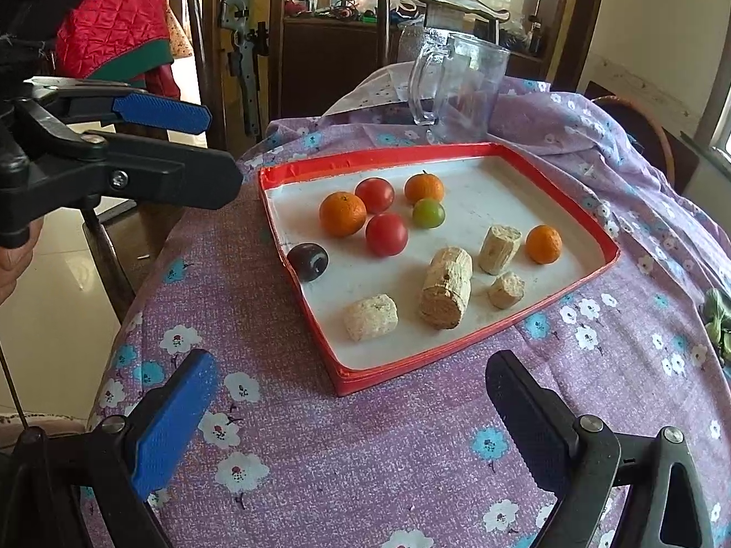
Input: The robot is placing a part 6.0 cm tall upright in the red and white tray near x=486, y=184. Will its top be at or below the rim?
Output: No.
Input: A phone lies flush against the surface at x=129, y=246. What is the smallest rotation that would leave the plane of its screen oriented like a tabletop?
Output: Roughly 0 deg.
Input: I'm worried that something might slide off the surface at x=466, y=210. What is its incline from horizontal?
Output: Roughly 2 deg.
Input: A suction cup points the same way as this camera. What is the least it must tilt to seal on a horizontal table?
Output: Roughly 43 deg.
